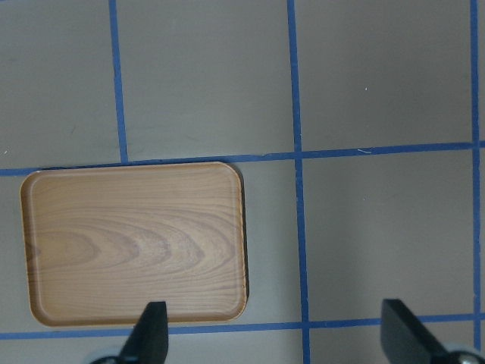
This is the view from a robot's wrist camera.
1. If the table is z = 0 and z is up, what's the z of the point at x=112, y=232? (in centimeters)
0.0
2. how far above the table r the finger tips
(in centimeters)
33.6
